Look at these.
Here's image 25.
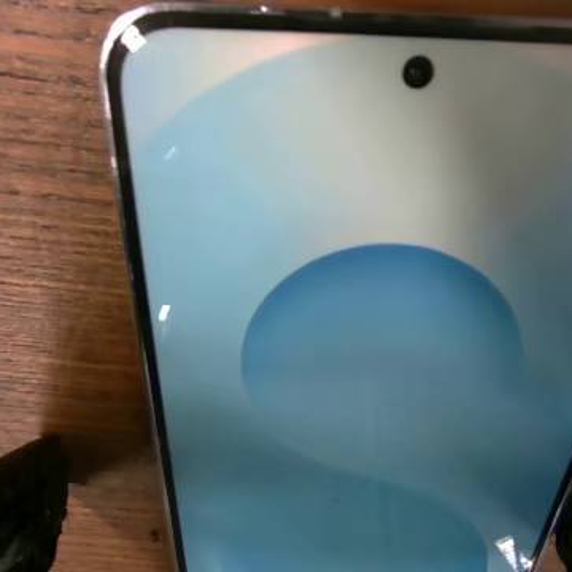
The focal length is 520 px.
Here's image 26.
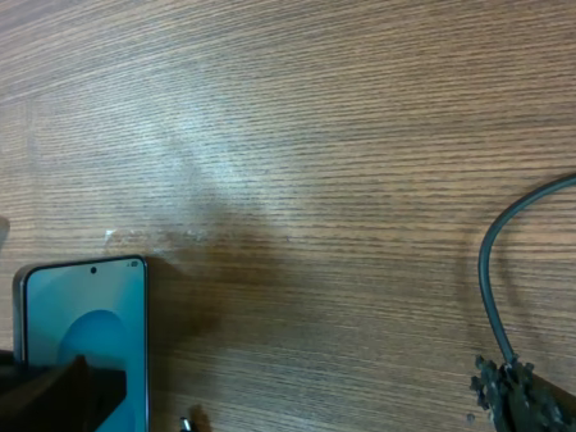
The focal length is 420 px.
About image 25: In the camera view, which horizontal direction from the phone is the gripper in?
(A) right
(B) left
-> B
